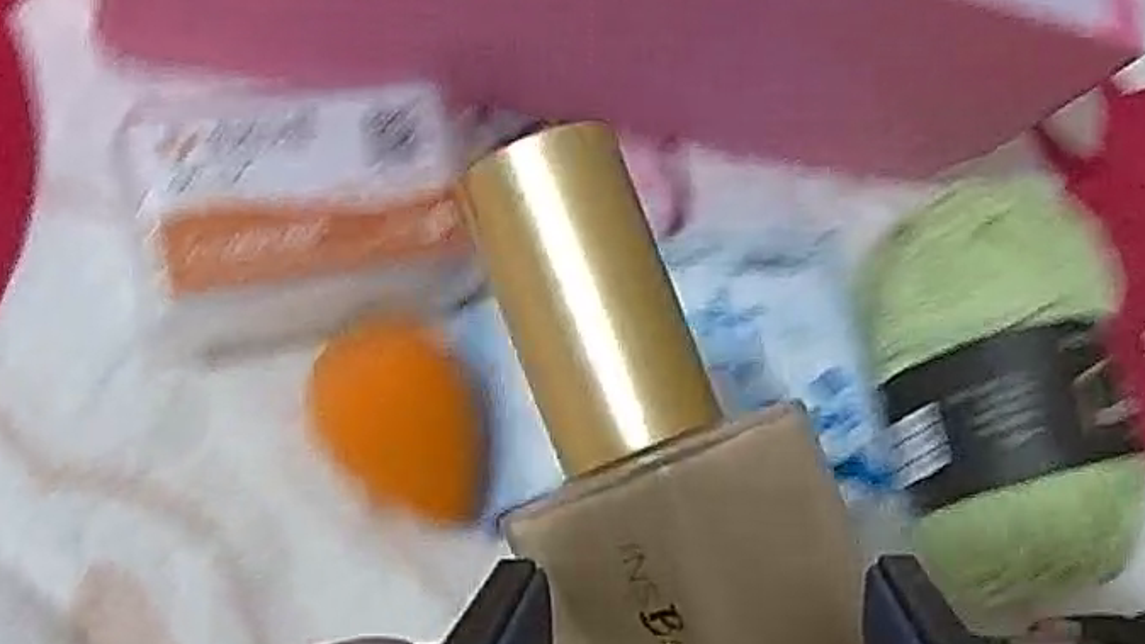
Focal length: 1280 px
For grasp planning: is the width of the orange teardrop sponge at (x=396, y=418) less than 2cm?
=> No.
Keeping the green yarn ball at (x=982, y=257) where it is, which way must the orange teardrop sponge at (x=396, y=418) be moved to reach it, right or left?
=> Right.
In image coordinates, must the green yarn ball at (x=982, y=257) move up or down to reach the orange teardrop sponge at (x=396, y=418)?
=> Down.
